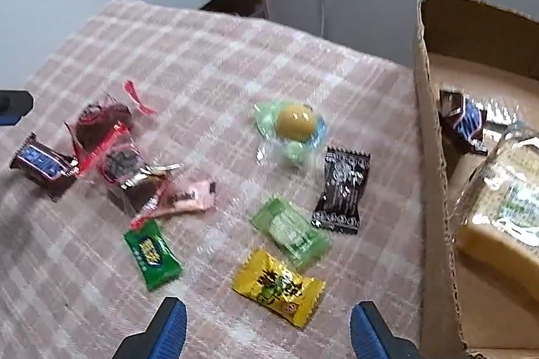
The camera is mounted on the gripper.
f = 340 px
If you swept your eyes up from the bottom edge of the picture, which of the yellow sweet packet located at 278,288 or the pale green packet located at 291,233 would you come to first?
the yellow sweet packet

Would the yellow sweet packet located at 278,288 have a bigger row number than the pale green packet located at 291,233 in an image array where row 0 is the top?
yes

